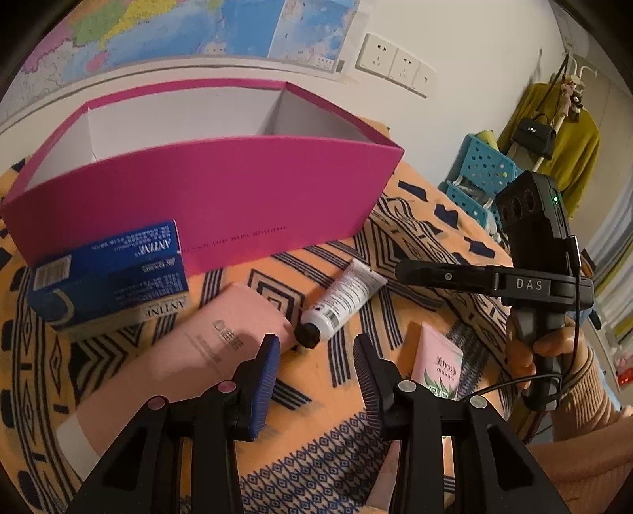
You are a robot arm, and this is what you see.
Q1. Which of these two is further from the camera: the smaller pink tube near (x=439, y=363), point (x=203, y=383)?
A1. smaller pink tube near (x=439, y=363)

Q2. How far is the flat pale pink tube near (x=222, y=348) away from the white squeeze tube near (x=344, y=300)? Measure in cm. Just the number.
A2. 8.7

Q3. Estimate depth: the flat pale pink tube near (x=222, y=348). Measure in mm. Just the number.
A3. 125

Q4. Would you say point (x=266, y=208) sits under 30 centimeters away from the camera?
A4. Yes.

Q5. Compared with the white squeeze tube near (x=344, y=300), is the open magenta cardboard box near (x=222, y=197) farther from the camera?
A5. No.

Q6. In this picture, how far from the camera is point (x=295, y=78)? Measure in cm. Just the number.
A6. 31.6

